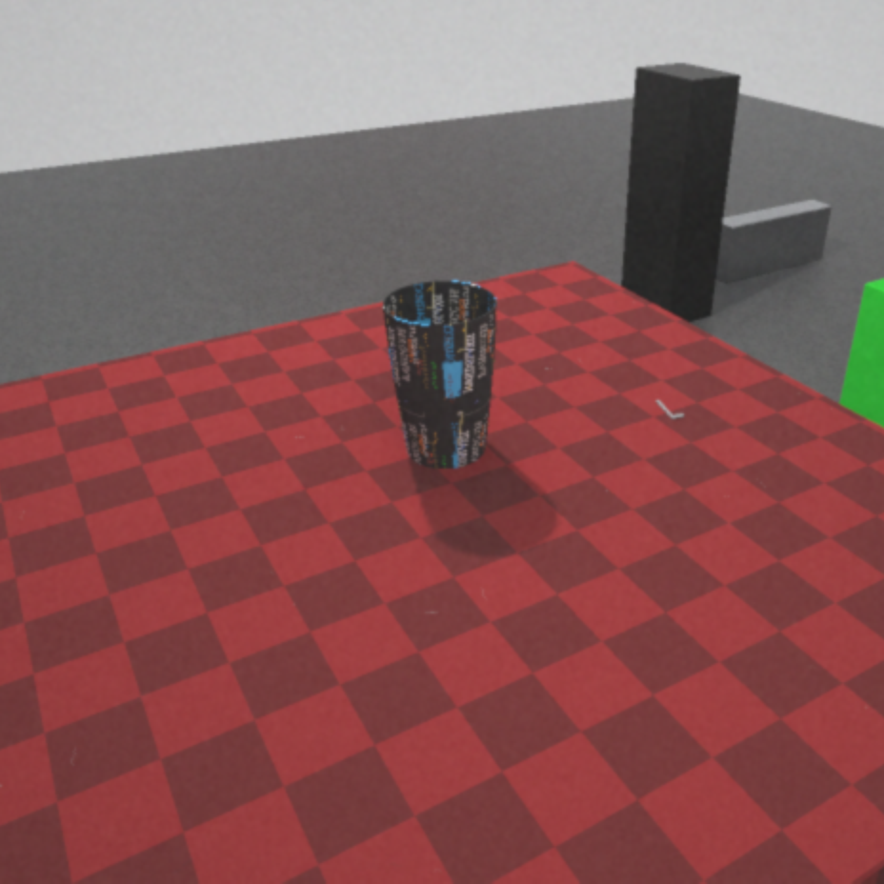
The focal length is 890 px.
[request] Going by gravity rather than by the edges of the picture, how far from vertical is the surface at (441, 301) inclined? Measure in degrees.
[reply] 3°
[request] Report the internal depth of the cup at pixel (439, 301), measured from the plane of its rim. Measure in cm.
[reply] 14.2 centimetres
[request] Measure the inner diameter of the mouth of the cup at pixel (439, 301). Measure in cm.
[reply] 9.4 centimetres
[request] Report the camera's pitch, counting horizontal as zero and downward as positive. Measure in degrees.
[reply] 32°
